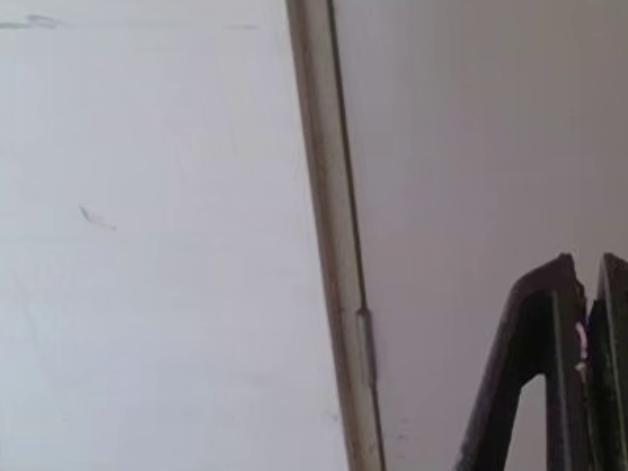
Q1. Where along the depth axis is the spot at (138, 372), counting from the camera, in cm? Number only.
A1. 125.2

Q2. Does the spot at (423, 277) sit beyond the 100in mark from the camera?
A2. No

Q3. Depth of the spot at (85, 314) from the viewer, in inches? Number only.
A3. 48.0

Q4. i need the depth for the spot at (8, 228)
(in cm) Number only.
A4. 117.4

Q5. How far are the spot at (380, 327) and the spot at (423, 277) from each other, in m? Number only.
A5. 0.089

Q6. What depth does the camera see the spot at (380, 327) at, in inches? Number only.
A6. 46.0

